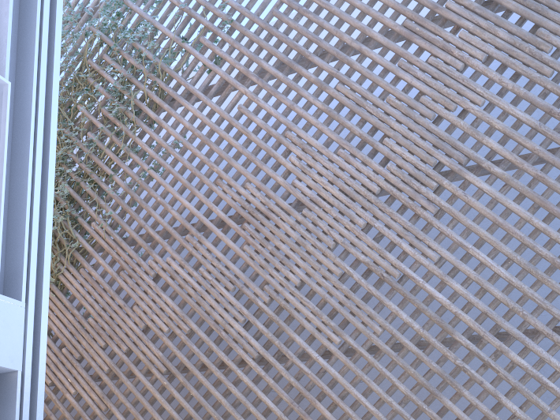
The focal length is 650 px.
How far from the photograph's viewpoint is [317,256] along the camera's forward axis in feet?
10.6

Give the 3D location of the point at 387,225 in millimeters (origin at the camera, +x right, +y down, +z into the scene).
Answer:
(494, 79, 3154)

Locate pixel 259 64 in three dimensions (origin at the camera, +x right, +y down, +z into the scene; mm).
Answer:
(-113, -701, 3822)

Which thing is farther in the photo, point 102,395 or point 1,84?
point 102,395

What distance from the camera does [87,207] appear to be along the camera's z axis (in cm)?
394

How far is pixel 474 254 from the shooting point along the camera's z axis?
9.60 ft

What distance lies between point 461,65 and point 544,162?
57 cm

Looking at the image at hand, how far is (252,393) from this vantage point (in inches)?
176

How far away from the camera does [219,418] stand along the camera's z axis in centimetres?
307

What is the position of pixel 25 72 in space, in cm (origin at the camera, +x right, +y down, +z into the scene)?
(-63, -32, 180)

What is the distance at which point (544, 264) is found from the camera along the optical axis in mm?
3880

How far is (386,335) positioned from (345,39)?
65.8 inches

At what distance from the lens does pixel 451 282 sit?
9.53ft

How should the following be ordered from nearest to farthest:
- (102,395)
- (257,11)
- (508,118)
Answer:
1. (102,395)
2. (257,11)
3. (508,118)

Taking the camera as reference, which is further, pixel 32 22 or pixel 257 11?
pixel 257 11

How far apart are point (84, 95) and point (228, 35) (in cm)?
96

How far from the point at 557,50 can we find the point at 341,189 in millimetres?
1059

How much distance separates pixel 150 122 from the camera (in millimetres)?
4067

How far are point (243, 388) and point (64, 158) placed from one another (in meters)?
1.86

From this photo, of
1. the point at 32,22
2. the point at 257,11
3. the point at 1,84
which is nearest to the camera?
the point at 1,84

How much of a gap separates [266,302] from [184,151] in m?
1.09

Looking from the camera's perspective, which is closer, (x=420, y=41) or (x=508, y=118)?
(x=420, y=41)

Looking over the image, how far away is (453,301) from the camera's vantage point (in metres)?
2.94
